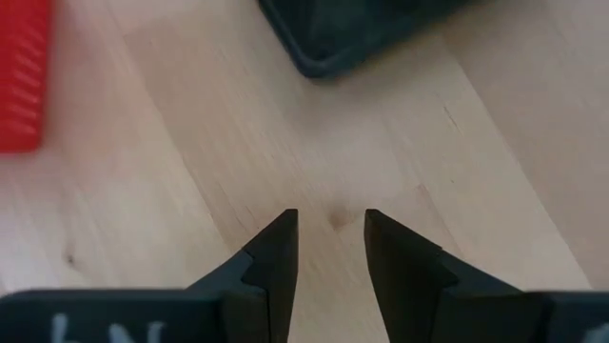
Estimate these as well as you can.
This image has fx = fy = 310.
To bring the fingertips to the red basket @ x=21, y=76, the gripper must move 130 mm to the left, 48 mm up and 39 mm forward.
